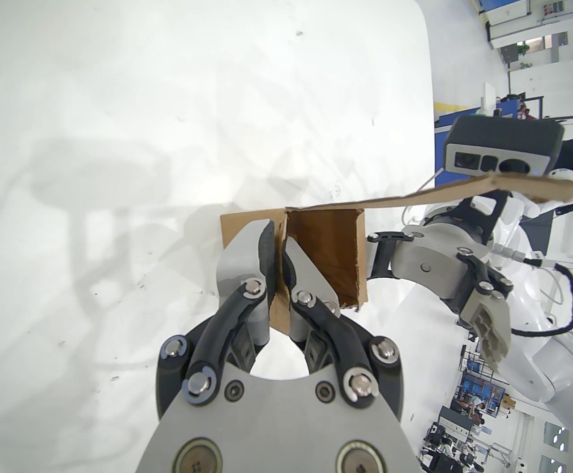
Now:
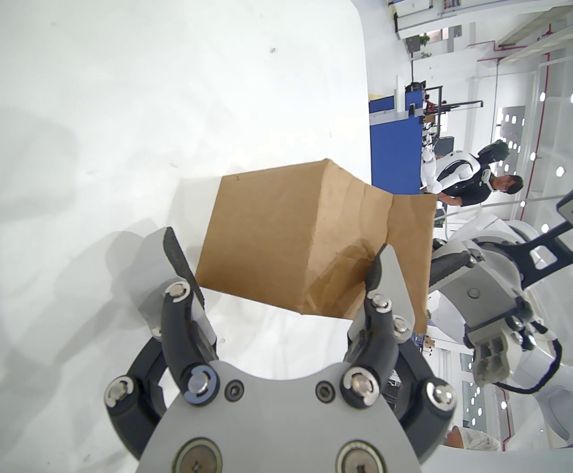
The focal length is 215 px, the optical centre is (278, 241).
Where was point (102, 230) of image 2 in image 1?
[109, 158]
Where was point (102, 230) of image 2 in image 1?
[110, 158]
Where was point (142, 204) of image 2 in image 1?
[145, 146]
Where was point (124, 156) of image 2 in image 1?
[136, 106]
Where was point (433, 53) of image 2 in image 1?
[534, 63]
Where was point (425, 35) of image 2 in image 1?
[524, 43]
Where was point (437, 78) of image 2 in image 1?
[539, 90]
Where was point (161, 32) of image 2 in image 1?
[181, 16]
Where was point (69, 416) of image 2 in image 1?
[54, 297]
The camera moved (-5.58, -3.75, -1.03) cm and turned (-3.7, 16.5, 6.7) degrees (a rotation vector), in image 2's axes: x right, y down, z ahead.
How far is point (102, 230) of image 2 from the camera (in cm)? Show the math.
Match in image 1: (110, 158)
Lens distortion: too large to triangulate
Estimated depth ≈ 9.7 cm
